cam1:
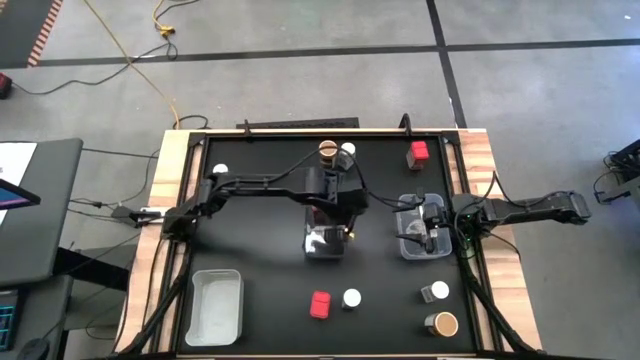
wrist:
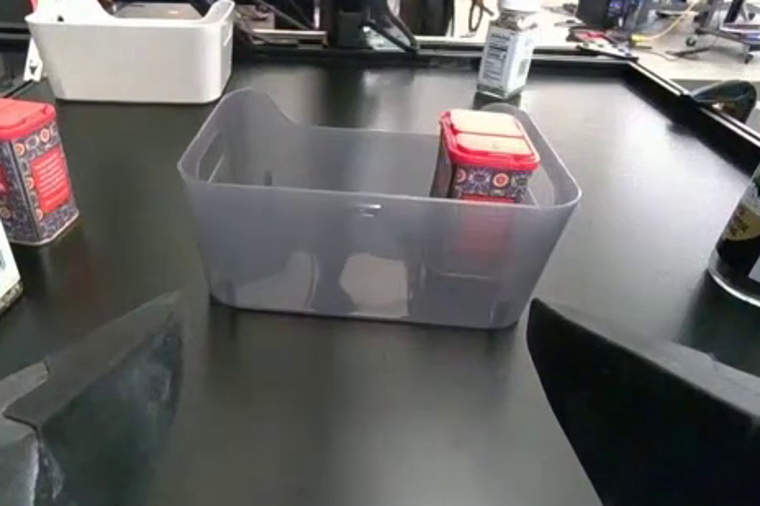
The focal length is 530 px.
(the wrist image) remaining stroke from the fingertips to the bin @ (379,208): 14.9 centimeters.
